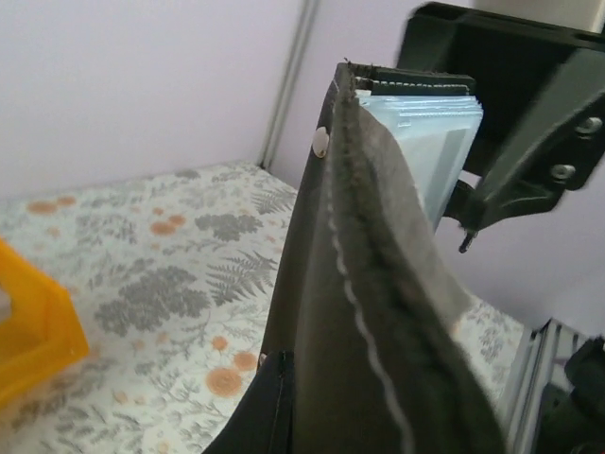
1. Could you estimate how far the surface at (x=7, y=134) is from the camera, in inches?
22.0 in from the camera.
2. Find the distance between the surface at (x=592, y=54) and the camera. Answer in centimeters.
Depth: 14.8 cm.
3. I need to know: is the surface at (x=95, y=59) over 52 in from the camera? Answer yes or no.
no
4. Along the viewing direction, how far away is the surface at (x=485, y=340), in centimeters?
The surface at (x=485, y=340) sits about 66.5 cm away.
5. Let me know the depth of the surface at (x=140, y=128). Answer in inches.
Estimated at 28.7 in.
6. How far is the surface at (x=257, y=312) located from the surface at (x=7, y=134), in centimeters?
I'd say 42.9 cm.
